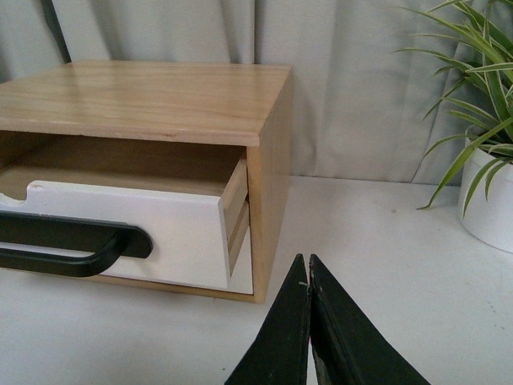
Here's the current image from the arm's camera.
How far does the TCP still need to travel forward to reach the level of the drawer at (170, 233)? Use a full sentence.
In the pointing direction, the distance still to close between the jaws and the drawer at (170, 233) is 10.9 cm.
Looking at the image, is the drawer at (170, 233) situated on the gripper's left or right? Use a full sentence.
To center on the drawer at (170, 233), the arm must translate left.
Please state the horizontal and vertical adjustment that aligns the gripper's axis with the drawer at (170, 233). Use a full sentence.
In gripper coordinates, pointing the fingers straight at the drawer at (170, 233) calls for a shift of 7.8 cm to the left and 7.5 cm down.
